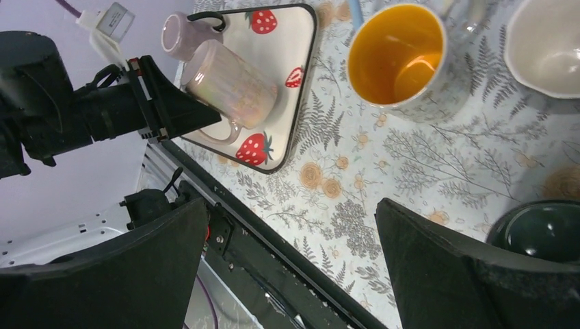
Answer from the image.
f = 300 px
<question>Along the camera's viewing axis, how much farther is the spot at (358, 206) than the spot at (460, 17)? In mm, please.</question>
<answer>around 77 millimetres</answer>
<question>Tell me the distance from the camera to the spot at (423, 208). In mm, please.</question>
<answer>around 340 millimetres</answer>
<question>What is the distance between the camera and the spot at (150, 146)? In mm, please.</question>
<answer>around 779 millimetres</answer>
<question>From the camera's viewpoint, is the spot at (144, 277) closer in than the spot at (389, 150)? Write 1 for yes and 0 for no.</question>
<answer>1</answer>
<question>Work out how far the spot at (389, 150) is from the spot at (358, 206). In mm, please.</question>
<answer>around 84 millimetres</answer>
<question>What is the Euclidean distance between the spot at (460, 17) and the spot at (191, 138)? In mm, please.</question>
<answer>around 520 millimetres</answer>
